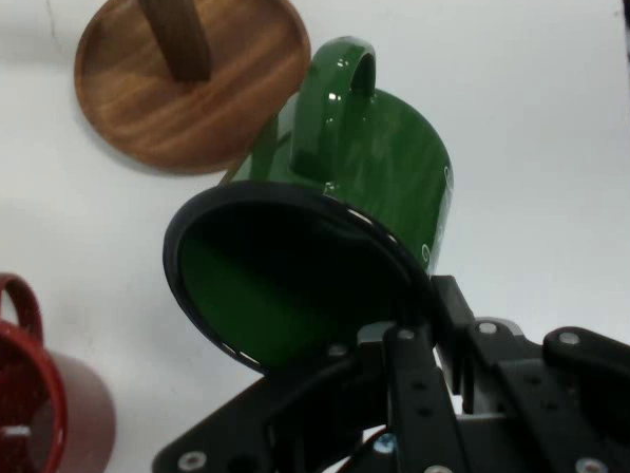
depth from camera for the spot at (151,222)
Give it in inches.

Roughly 15.4 in.

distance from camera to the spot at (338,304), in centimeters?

Approximately 23.6 cm.

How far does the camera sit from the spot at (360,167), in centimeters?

Close to 18.3 cm.

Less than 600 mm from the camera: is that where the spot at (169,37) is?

yes

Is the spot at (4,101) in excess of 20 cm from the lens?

yes

